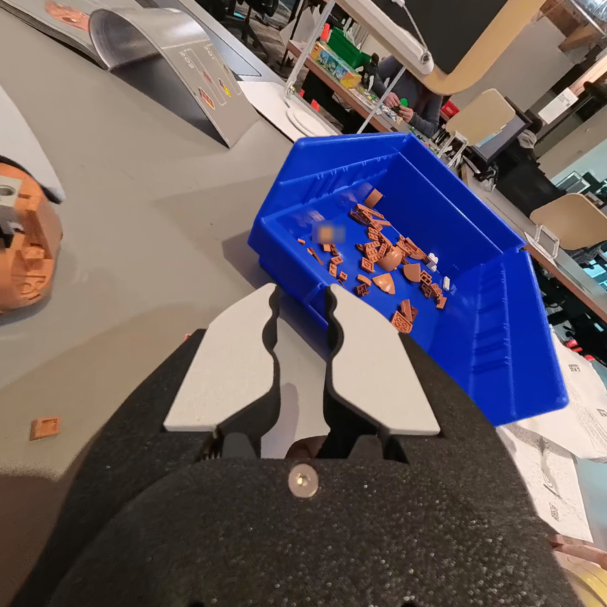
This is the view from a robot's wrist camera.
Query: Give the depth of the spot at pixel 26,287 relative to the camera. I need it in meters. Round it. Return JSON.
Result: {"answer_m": 0.11}
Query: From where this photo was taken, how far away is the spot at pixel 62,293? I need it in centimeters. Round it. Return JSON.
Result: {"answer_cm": 14}
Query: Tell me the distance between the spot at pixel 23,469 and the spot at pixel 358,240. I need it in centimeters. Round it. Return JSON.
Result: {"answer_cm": 32}
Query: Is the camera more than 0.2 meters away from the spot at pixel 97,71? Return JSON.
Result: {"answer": true}
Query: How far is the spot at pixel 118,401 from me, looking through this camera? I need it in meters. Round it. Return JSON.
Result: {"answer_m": 0.13}
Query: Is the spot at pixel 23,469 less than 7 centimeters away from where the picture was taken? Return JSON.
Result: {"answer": false}
